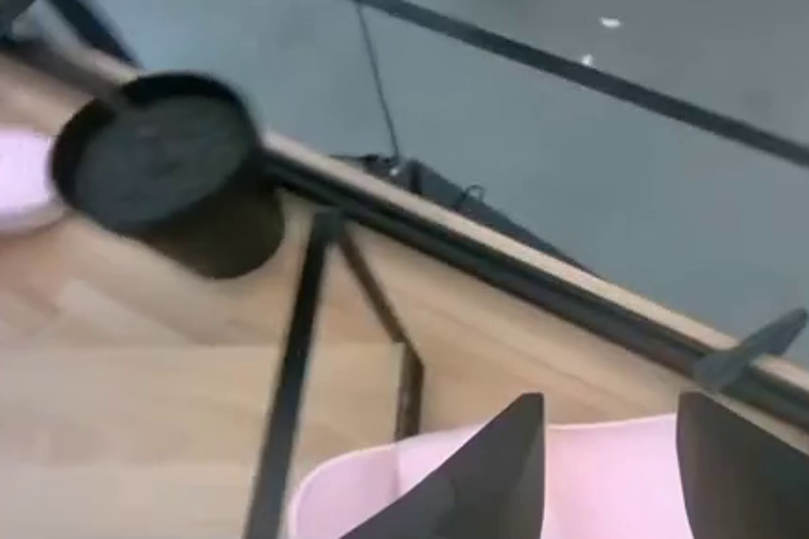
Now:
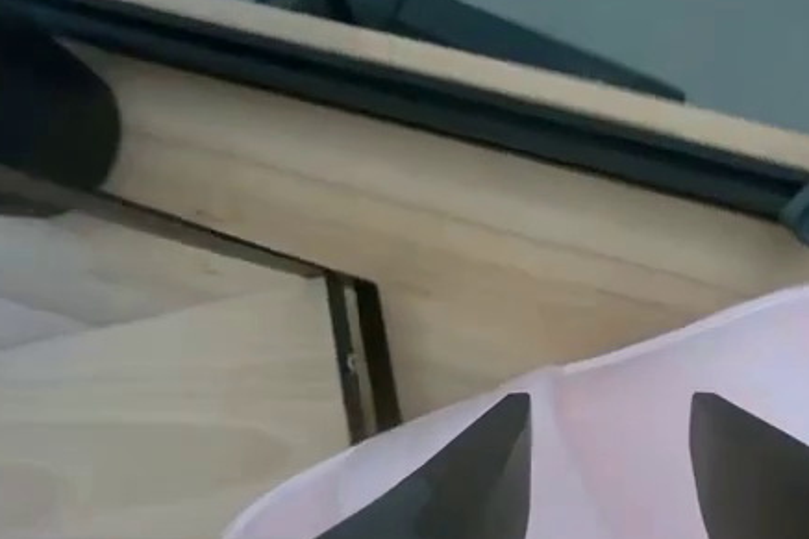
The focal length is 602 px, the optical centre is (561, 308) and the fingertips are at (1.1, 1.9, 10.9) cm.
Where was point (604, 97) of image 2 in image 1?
[601, 285]
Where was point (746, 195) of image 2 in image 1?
[672, 355]
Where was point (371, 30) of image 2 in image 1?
[457, 215]
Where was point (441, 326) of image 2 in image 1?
[456, 400]
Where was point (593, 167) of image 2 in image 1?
[584, 323]
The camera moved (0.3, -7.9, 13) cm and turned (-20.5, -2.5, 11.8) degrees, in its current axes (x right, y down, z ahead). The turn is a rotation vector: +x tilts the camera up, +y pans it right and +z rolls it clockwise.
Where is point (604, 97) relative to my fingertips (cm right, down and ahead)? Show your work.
Match in image 1: (601, 285)
Lens distortion: small
With the camera's turn undone = (601, 285) rotated by (20.5, 2.5, -11.8) degrees = (602, 46)
Shift in y = 46 − 97 = -51 px
Pixels from centre = 46 − 308 = -262 px
Depth = (focal length × move down − pixels from centre × move ahead) ÷ shift = (602 × (-7.9) − (-262) × 13) ÷ (-51) = (-4755.8 − (-3406)) ÷ (-51) = -1349.8 ÷ (-51) = 26.5 cm
Right of the camera = (x − centre x) × depth ÷ focal length = (604 − 561) × 26.5 ÷ 602 = 1.9 cm
Down from the camera = (y − centre y) × depth ÷ focal length = (97 − 308) × 26.5 ÷ 602 = -9.3 cm
Offset = (right, down, depth) − fingertips = (1.9, -9.3, 26.5) − (1.1, 1.9, 10.9) = (0.8, -11.2, 15.6) cm
Between the fingers? no
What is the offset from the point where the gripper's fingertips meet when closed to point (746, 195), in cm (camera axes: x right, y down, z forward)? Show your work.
Match in image 1: (672, 355)
Lens distortion: small
With the camera's turn undone = (672, 355) rotated by (20.5, 2.5, -11.8) degrees = (690, 107)
Shift in y = 107 − 195 = -88 px
Pixels from centre = 107 − 308 = -201 px
Depth = (focal length × move down − pixels from centre × move ahead) ÷ shift = (602 × (-7.9) − (-201) × 13) ÷ (-88) = (-4755.8 − (-2613)) ÷ (-88) = -2142.8 ÷ (-88) = 24.4 cm
Right of the camera = (x − centre x) × depth ÷ focal length = (746 − 561) × 24.4 ÷ 602 = 7.5 cm
Down from the camera = (y − centre y) × depth ÷ focal length = (195 − 308) × 24.4 ÷ 602 = -4.6 cm
Offset = (right, down, depth) − fingertips = (7.5, -4.6, 24.4) − (1.1, 1.9, 10.9) = (6.4, -6.5, 13.5) cm
Between the fingers? no
